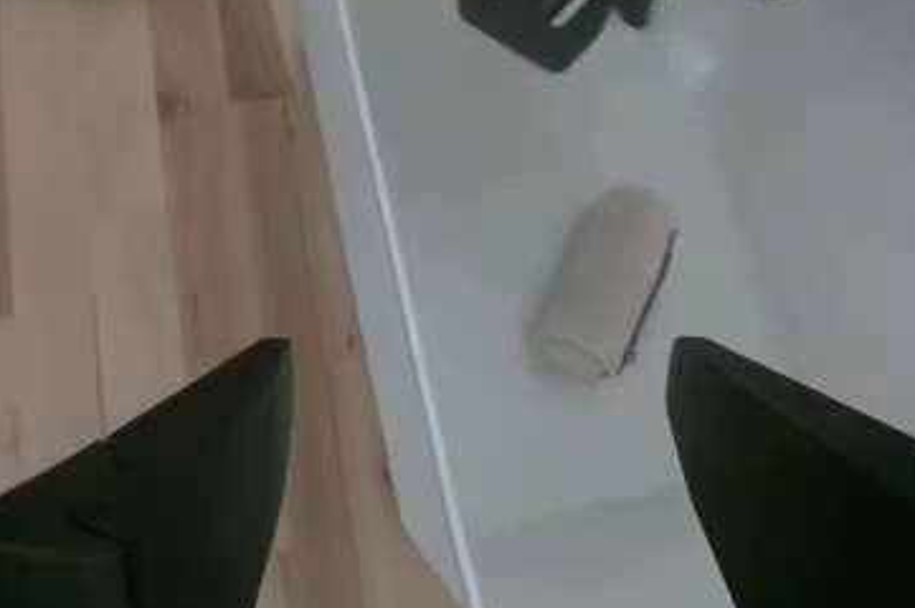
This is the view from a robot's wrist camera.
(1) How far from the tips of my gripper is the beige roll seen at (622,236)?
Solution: The fingertips are 39.2 cm from the beige roll seen at (622,236).
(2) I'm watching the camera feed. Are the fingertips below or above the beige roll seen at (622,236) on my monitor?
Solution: The fingertips appear below the beige roll seen at (622,236) in the picture.
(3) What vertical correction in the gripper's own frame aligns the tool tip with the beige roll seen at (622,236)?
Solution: The gripper's vertical error to the beige roll seen at (622,236), expressed in its own frame, is 11.8 cm down.
